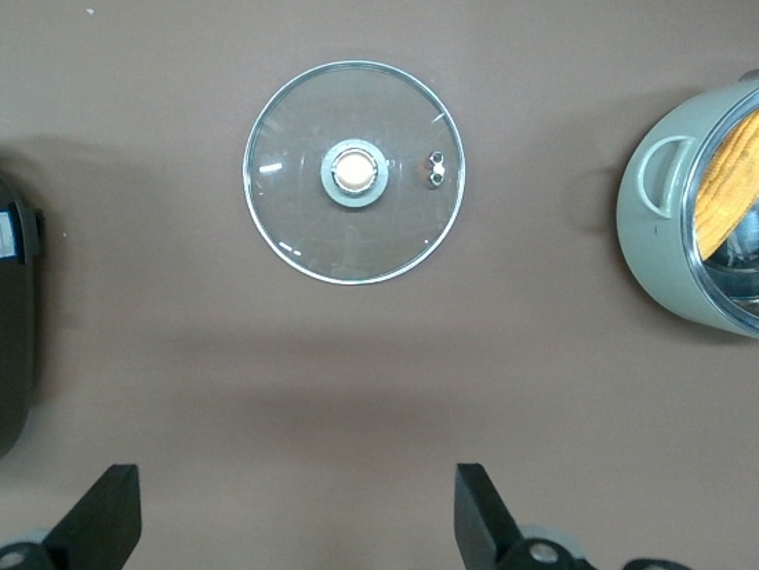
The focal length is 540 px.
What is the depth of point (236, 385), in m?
0.61
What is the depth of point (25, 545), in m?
0.11
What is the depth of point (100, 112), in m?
0.58
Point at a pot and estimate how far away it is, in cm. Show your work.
Pixel: (660, 233)
Edge pixels: (693, 98), (693, 320)
Size in pixels = 320 − 98 = 222 px
Physical size ≈ 21.8 cm
Depth = focal length × physical size ÷ size in pixels = 540 × 21.8 ÷ 222 = 53.0 cm
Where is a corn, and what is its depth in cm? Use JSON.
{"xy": [732, 170], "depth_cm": 49.9}
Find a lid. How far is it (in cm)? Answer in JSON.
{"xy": [353, 170], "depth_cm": 55.4}
